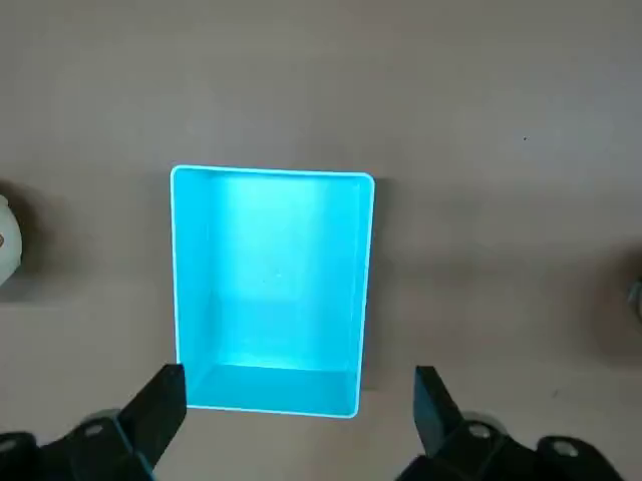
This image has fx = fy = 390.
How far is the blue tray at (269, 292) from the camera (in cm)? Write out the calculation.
True size ~ 33.4 cm
Opposite edges: (263, 412), (273, 170)
Size in pixels = sqrt((273 - 263)**2 + (412 - 170)**2) = 242 px
Distance from the camera = focal length * true size / size in pixels = 390 * 33.4 / 242 = 53.8 cm
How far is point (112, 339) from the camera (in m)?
0.616
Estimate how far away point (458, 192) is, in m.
0.548
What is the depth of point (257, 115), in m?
0.539
